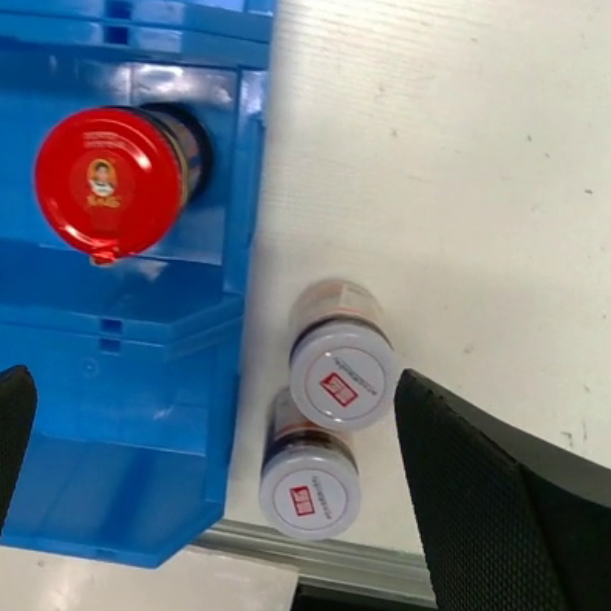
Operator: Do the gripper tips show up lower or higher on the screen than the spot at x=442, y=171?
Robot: Lower.
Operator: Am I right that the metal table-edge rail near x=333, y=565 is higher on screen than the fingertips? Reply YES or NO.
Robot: NO.
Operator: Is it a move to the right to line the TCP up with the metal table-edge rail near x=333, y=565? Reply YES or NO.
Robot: YES.
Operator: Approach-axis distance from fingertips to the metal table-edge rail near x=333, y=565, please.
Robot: 7.1 centimetres.
